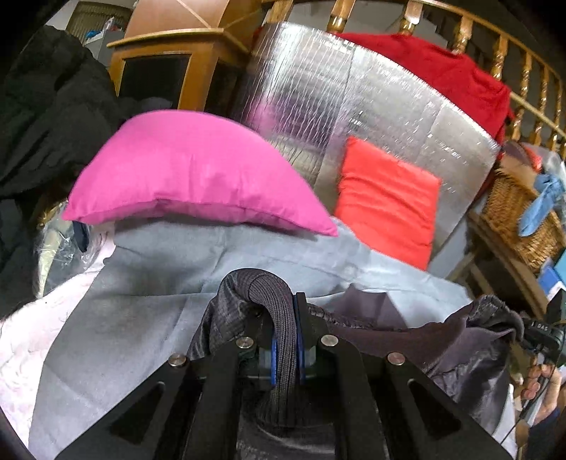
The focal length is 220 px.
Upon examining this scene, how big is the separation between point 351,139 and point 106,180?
2.228ft

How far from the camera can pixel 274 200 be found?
28.5 cm

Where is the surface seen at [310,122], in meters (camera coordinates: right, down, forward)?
(0.093, -0.383, 0.629)

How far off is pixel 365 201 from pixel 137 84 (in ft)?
2.51

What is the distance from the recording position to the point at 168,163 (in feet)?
0.68

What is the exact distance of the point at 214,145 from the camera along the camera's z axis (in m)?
0.25

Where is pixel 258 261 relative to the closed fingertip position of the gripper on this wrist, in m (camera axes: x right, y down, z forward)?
(-0.038, 0.001, 0.213)

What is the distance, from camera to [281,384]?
0.08m

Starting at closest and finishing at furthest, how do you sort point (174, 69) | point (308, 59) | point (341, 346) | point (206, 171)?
point (341, 346) → point (206, 171) → point (174, 69) → point (308, 59)

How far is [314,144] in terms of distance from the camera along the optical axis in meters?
0.67

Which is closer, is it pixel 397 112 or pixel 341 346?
pixel 341 346

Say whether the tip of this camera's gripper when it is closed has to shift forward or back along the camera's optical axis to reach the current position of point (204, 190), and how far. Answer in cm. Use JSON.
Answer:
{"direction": "forward", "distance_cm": 10.5}

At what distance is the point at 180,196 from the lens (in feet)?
0.72

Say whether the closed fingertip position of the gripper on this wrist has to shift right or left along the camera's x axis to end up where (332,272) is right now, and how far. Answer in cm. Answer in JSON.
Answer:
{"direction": "right", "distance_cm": 9.5}

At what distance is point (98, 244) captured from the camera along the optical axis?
28.3cm

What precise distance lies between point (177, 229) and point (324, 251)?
0.26 meters

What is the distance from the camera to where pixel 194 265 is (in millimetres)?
316

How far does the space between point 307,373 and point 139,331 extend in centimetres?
26.2

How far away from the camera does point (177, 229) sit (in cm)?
31.6

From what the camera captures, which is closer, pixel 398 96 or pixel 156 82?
pixel 156 82

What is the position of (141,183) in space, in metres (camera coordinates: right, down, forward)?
(-0.151, -0.061, 0.191)

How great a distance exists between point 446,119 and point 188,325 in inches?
37.26

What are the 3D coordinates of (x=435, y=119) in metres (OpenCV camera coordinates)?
(0.549, -0.427, 0.530)

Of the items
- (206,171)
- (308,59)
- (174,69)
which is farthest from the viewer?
(308,59)

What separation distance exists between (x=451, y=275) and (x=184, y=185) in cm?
127.4

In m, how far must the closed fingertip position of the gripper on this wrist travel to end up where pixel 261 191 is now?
0.17

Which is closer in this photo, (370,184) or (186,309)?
(186,309)
